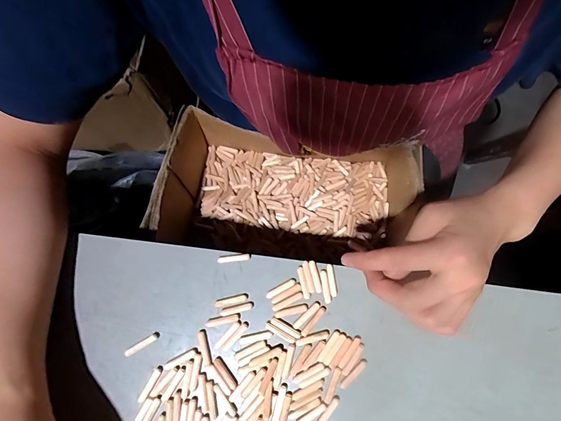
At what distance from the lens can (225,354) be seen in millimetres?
299

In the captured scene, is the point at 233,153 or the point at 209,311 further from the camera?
the point at 233,153

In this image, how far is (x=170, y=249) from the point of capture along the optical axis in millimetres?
326

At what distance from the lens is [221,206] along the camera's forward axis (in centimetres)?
48.6

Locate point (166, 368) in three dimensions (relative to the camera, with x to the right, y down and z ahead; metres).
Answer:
(-0.099, 0.138, 0.299)

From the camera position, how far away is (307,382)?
0.950ft

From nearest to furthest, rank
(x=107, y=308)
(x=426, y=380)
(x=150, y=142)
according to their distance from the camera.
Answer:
1. (x=426, y=380)
2. (x=107, y=308)
3. (x=150, y=142)

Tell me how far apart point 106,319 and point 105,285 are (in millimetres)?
30

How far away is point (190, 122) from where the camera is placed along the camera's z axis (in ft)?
1.46

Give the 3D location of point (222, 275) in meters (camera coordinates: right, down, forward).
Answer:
(-0.054, 0.061, 0.317)

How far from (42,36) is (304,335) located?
0.31 meters

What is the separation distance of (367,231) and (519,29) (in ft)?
0.95

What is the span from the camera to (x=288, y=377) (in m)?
0.29

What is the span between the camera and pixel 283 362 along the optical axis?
29.3cm

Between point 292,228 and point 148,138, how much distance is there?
46.9 centimetres

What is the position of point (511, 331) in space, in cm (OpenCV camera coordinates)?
(21.2, 11.1, 29.4)

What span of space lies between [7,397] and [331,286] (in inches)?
10.19

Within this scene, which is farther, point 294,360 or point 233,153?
point 233,153

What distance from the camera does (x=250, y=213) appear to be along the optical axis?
0.47m

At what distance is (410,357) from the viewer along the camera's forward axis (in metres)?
0.29

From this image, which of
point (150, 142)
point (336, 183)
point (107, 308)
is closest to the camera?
point (107, 308)

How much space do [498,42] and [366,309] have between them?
23.5 cm

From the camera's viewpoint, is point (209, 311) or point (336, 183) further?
point (336, 183)
